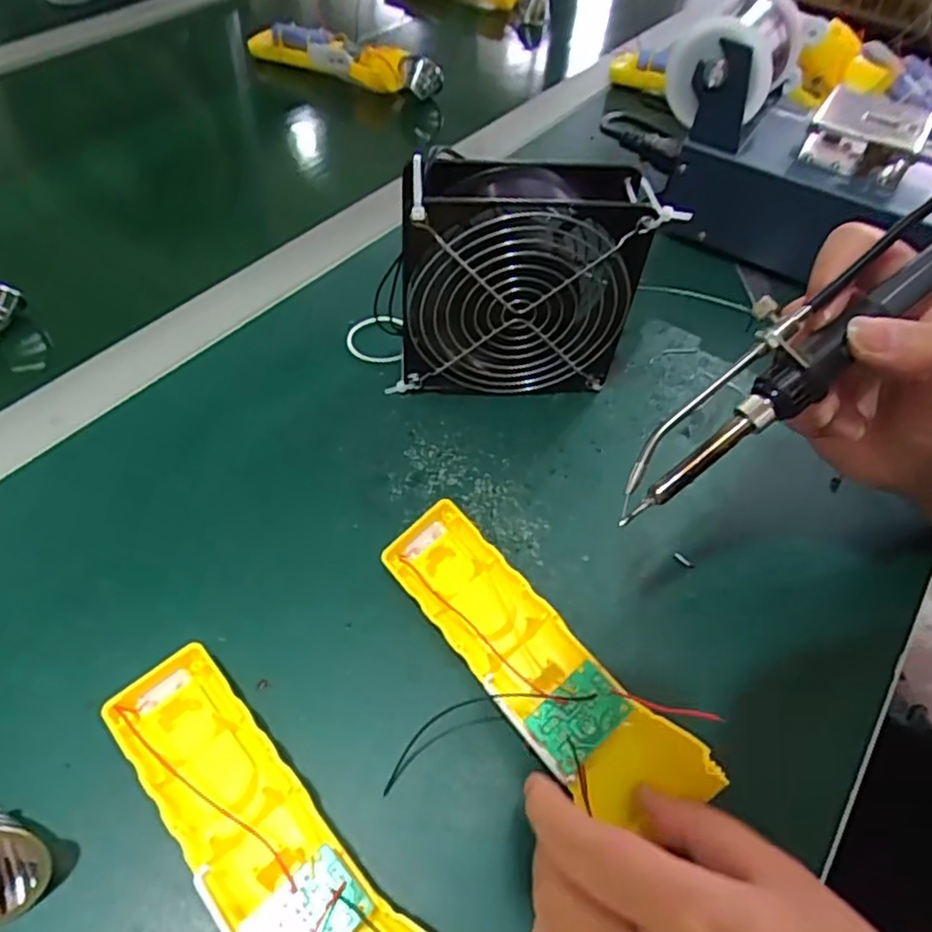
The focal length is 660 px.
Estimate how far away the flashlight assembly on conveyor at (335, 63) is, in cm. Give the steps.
Opposite edges: (250, 36), (443, 84)
True size ≈ 19.5 cm
Size in the image = sqrt((443 - 250)^2 + (84 - 36)^2) = 199 px
Depth = focal length * true size / size in the image = 660 * 19.5 / 199 = 64.7 cm
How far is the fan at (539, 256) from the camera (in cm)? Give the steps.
Opposite edges: (401, 216), (692, 216)
True size ≈ 15.7 cm
Size in the image = 692 - 401 = 291 px
Depth = focal length * true size / size in the image = 660 * 15.7 / 291 = 35.6 cm
